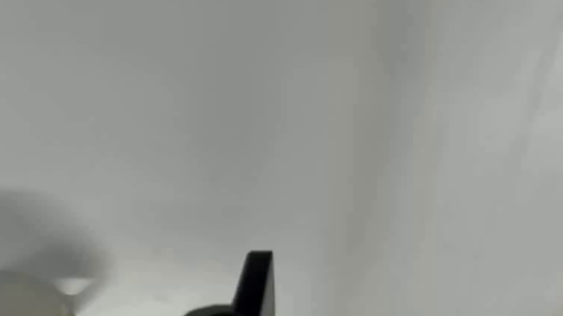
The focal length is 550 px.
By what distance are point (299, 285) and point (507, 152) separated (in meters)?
0.243

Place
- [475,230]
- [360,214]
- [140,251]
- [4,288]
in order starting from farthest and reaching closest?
1. [475,230]
2. [360,214]
3. [140,251]
4. [4,288]

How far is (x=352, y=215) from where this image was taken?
51.6 cm

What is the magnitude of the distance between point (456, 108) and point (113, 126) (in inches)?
11.76

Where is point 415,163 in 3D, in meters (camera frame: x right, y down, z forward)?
(0.127, 0.005, 0.512)

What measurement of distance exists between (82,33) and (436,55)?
28.6 cm

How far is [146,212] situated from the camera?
1.557 ft

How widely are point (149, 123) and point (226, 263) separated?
147mm

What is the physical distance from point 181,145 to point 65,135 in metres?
0.087

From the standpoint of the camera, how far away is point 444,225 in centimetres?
54.2

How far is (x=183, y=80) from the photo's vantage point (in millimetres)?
444

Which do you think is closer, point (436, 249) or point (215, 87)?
point (215, 87)

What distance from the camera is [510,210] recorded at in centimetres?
55.3

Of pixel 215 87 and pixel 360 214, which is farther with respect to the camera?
pixel 360 214

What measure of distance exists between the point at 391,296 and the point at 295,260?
0.119m

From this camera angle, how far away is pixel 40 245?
0.465 meters

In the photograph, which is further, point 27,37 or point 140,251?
point 140,251

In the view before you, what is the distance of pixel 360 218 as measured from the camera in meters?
0.519

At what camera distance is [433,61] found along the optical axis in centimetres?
48.0

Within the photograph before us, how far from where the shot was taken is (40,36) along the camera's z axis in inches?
16.32

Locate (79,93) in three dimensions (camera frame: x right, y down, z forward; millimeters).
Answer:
(-152, -48, 432)

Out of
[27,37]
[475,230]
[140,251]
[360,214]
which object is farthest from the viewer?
[475,230]

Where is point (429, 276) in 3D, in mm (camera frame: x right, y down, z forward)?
(156, 125, 561)
